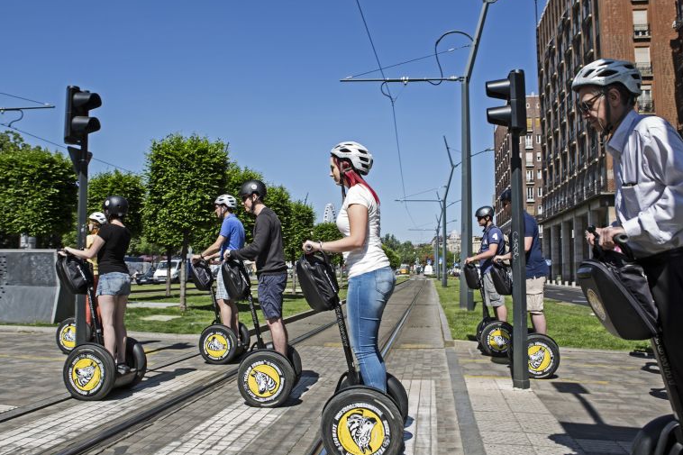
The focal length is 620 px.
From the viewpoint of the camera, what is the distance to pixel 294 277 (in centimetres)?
3090

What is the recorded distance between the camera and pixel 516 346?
19.3 ft

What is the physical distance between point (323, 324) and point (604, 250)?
10.9 metres

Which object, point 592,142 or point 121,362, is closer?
point 121,362

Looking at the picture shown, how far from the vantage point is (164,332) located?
10980mm

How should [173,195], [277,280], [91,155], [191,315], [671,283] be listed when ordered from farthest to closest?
[173,195], [191,315], [91,155], [277,280], [671,283]

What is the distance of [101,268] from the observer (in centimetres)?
580

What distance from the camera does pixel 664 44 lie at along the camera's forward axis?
4641 centimetres

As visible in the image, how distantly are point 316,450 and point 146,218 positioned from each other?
16375 mm

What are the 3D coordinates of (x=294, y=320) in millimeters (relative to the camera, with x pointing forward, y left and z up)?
(14579, 1108, -2169)

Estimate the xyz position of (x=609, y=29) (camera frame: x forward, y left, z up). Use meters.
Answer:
(46.17, -20.13, 14.89)

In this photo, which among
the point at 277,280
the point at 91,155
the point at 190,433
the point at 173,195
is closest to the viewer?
the point at 190,433

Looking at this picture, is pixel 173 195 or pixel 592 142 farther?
pixel 592 142

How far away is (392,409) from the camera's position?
353cm

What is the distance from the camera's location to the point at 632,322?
237 cm

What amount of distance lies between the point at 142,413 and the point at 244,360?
0.91 m

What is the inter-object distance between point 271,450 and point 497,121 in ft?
12.6

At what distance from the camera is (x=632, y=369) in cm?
725

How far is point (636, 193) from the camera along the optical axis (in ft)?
8.32

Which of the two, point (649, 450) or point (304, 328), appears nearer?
point (649, 450)

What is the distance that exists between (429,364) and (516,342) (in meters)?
2.02

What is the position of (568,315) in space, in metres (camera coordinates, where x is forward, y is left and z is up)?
(15.36, -5.58, -2.17)

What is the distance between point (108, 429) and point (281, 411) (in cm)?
139
